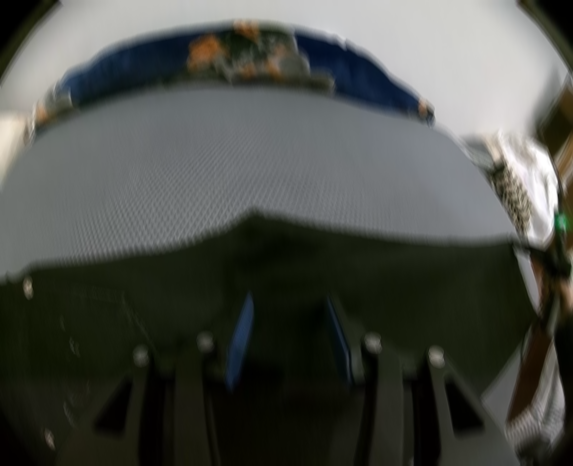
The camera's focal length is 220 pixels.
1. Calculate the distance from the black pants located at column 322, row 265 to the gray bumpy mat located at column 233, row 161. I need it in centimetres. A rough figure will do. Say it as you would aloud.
fourteen centimetres
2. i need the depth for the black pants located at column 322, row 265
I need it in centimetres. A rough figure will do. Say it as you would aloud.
sixteen centimetres
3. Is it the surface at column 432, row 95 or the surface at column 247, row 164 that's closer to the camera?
the surface at column 247, row 164
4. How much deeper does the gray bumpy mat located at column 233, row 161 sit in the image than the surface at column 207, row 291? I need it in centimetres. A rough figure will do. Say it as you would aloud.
eight centimetres
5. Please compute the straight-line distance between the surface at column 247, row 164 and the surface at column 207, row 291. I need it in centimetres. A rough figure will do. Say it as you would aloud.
fourteen centimetres
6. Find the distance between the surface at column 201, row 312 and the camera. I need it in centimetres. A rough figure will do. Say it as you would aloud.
twelve centimetres
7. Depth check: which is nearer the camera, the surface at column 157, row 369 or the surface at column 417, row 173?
the surface at column 157, row 369
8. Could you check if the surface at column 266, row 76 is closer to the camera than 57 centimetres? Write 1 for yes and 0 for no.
1
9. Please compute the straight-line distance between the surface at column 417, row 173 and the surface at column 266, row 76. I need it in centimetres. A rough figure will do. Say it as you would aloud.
thirty-two centimetres
